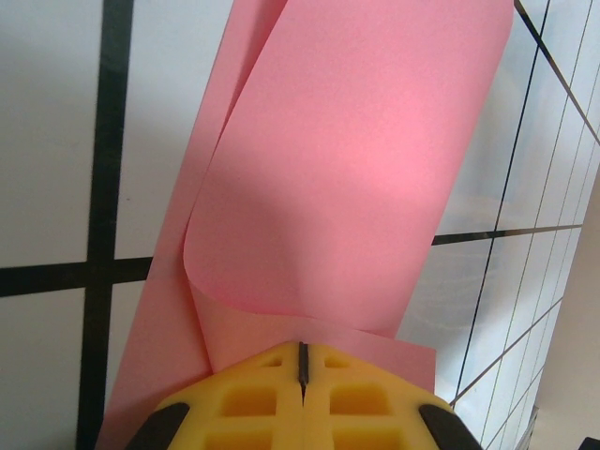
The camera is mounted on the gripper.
Query: Who's farther from the camera here, the paper located at (347, 159) or pixel (234, 67)?
Result: paper located at (347, 159)
Query: Depth reading at pixel (140, 50)? Answer in centimeters. Digits only.
Result: 5.3
Query: From this vantage point, how far off is pixel (315, 334)? Answer in centimeters. Digits only.
Result: 10.0
Query: Calculate the distance from the paper located at (347, 159) to pixel (140, 50). Answer in centimeters. Digits only.
Result: 5.5
